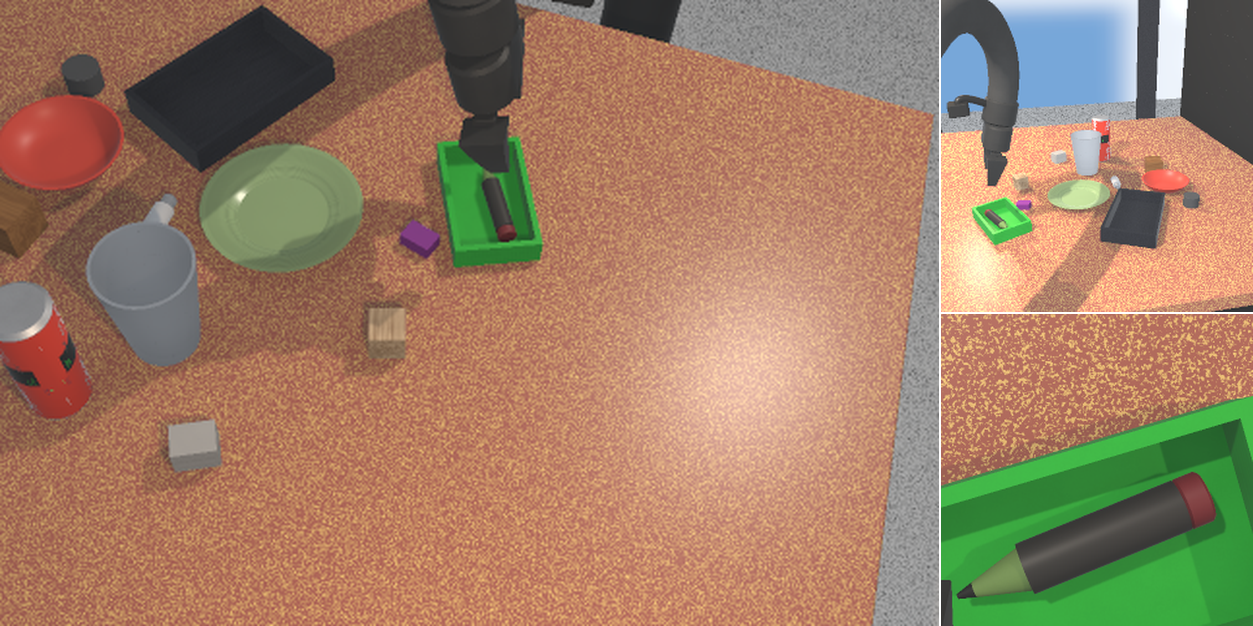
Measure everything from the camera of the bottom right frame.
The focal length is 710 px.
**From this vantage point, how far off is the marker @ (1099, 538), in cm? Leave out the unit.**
23.4

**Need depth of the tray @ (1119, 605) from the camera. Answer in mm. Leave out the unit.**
254

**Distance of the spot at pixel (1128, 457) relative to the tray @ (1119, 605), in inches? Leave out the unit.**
2.1

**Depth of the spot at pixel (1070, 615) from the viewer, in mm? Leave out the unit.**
252

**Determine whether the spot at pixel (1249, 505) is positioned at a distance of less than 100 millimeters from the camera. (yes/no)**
no

